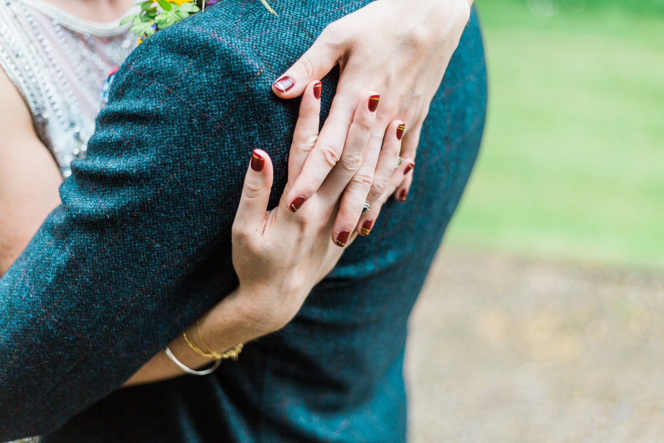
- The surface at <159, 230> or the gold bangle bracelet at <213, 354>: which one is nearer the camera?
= surface at <159, 230>
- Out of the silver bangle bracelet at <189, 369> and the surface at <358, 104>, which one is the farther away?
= silver bangle bracelet at <189, 369>
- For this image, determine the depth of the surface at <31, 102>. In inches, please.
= 20.9
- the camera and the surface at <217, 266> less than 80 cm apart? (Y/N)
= Y
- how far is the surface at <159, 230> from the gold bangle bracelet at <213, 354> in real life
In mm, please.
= 117
